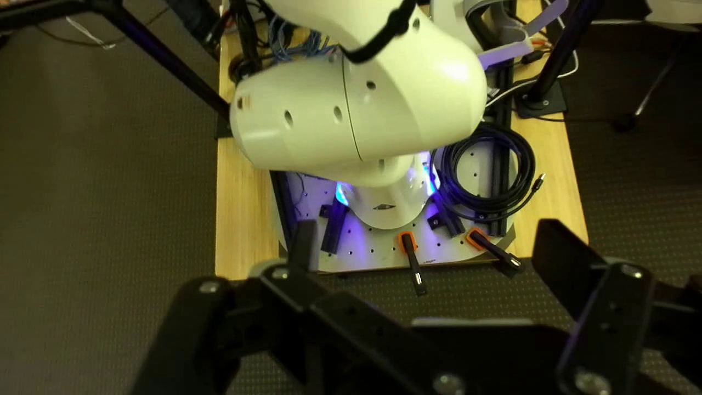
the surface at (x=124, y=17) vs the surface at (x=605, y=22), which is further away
surface at (x=605, y=22)
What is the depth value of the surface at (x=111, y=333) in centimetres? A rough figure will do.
165
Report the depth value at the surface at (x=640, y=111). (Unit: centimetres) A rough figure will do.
146
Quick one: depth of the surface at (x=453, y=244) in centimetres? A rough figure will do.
72
